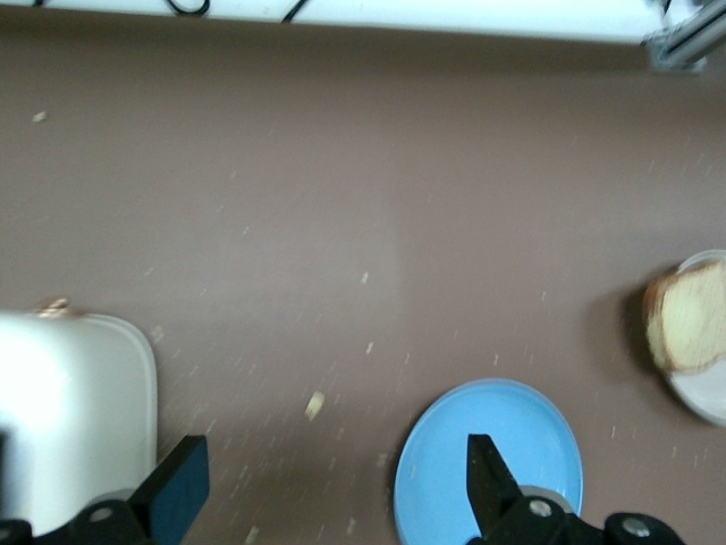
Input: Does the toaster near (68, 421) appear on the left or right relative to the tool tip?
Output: Left
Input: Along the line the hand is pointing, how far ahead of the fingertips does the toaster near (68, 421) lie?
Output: 0.067 m
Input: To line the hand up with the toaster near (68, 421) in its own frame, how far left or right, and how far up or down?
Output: Left by 0.149 m; down by 0.021 m
